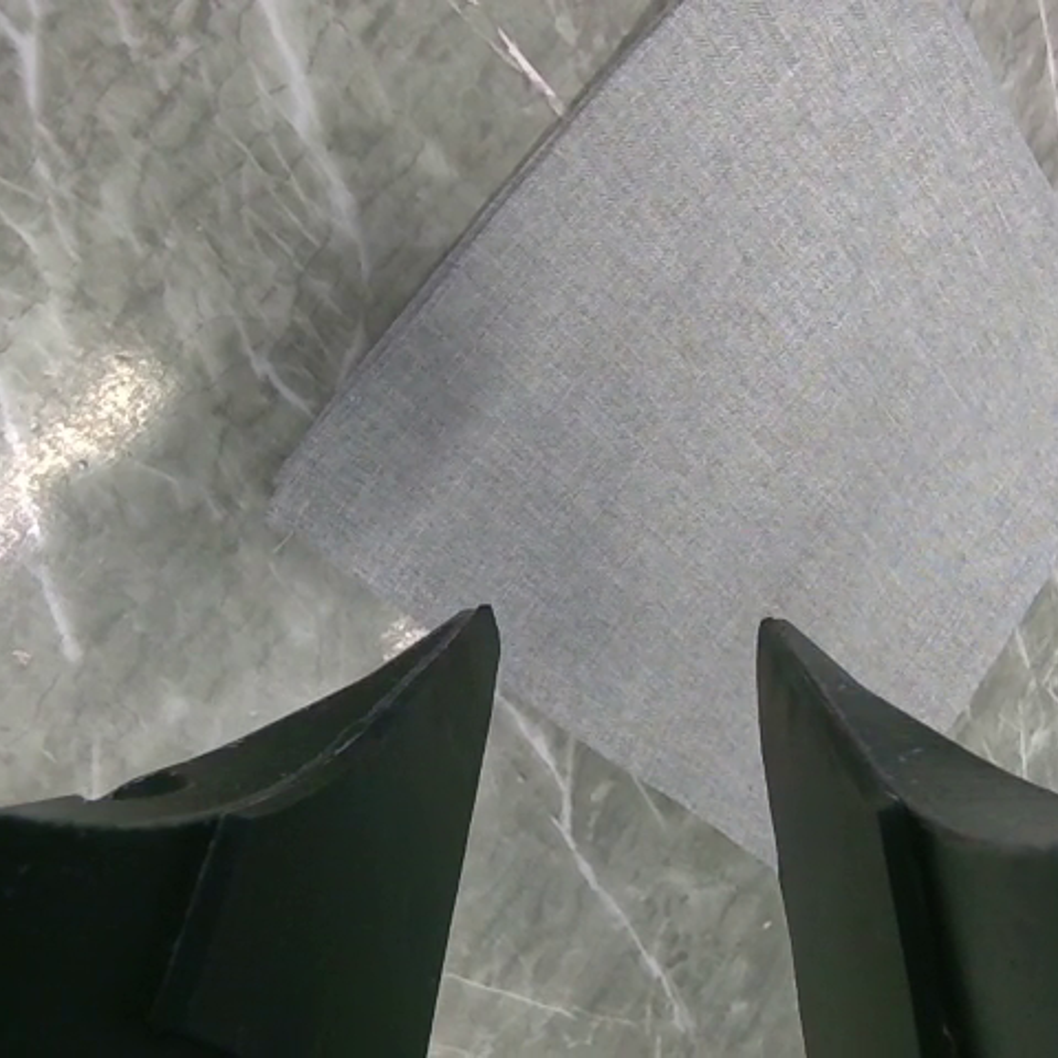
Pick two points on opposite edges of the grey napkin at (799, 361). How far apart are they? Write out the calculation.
Physical span ≈ 26.7 cm
Opposite edges: (530, 705), (1000, 104)
Span in pixels = √((1000 − 530)² + (705 − 104)²) = 763 px
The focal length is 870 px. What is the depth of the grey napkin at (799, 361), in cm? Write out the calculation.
Distance from the camera = focal length × physical span / span in pixels = 870 × 26.7 / 763 = 30.4 cm
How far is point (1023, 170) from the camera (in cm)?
31.8
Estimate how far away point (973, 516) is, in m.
0.337
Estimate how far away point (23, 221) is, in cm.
19.3
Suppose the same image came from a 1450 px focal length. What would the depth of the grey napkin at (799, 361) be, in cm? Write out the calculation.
Distance from the camera = focal length × physical span / span in pixels = 1450 × 26.7 / 763 = 50.7 cm
